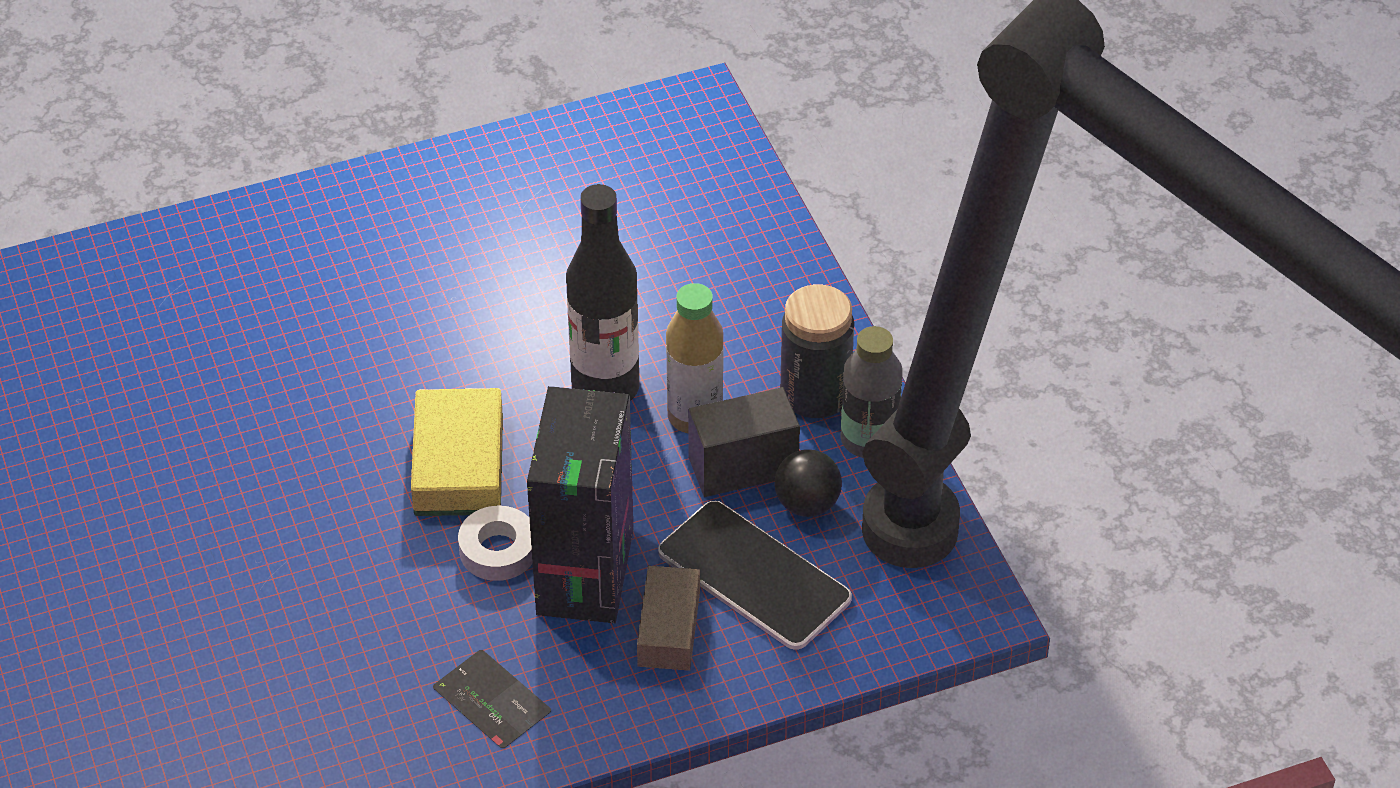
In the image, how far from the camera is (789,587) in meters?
2.526

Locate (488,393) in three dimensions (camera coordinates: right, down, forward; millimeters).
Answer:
(-182, 0, 2630)

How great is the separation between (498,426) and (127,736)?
0.411 meters

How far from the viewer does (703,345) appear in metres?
2.567

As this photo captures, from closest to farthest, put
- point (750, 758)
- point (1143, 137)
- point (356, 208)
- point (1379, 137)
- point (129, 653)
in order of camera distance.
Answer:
point (1143, 137) → point (129, 653) → point (356, 208) → point (750, 758) → point (1379, 137)

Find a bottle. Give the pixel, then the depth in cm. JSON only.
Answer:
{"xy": [869, 388], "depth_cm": 256.3}

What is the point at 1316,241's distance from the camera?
79.36 inches

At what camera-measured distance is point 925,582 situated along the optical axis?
253.9cm

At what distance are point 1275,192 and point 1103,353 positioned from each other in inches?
68.49

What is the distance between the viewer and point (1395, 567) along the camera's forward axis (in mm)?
3545

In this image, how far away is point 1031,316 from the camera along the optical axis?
149.95 inches

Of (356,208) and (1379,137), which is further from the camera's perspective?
(1379,137)

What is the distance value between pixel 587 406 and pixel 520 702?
245 mm

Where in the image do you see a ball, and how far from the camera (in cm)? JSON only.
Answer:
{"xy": [808, 483], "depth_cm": 254.5}

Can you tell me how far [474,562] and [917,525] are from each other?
36.8 centimetres

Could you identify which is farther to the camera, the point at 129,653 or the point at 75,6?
the point at 75,6

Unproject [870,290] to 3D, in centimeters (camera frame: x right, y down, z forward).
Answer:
(21.4, -13.0, 383.9)

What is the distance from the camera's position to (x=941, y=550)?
2.540m

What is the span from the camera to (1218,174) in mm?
2040
